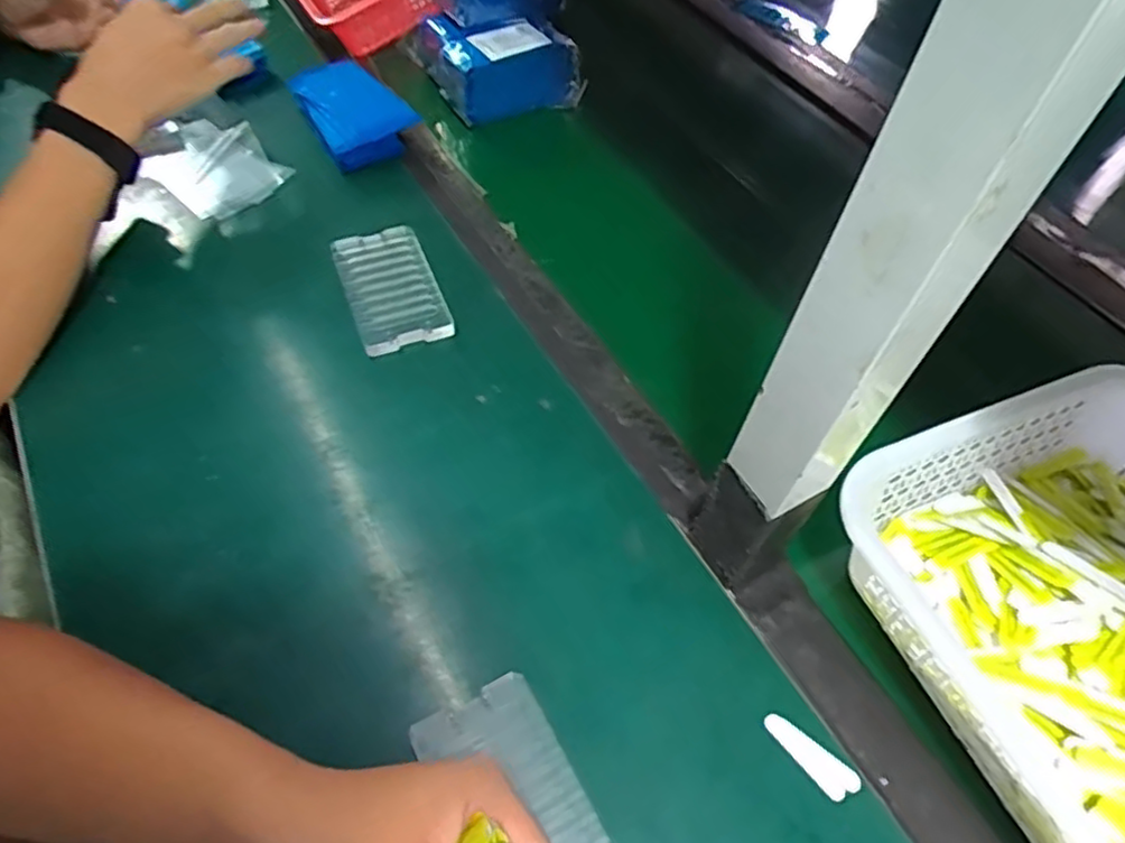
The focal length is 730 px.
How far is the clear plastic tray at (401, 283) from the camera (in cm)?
58.3
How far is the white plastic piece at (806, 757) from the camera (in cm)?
39.3
